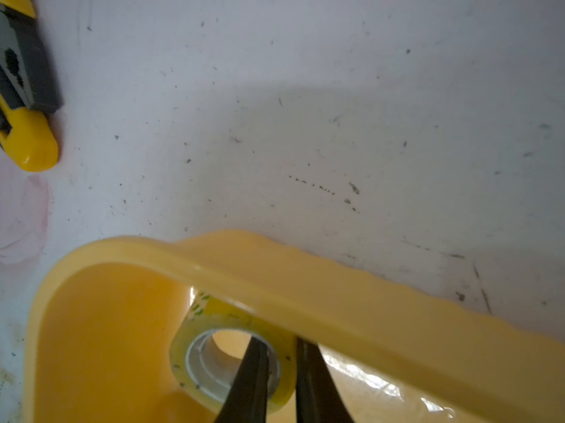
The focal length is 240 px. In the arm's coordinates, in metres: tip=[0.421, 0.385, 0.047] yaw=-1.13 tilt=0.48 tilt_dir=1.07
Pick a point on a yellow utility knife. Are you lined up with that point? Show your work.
Yellow utility knife: pixel (19, 96)
Where the gripper would land: (280, 343)
Gap right in the image ≈ -0.166 m
Gap up in the image ≈ 0.108 m
Image right, in the arm's axes = (cos(yaw), sin(yaw)) = (cos(-1.13), sin(-1.13)) = (0.427, -0.904)
Image up, in the arm's axes = (-sin(yaw), cos(yaw)) = (0.904, 0.427)
Move = gap right × image right + gap up × image up = -0.166 × (0.427, -0.904) + 0.108 × (0.904, 0.427) = (0.027, 0.196) m
Target = tip + move = (0.421, 0.385) + (0.027, 0.196) = (0.448, 0.581) m
Length of the move = √(0.027² + 0.196²) = 0.198 m
Lined up (within 0.02 m)? 0.198 ≥ 0.02, so no
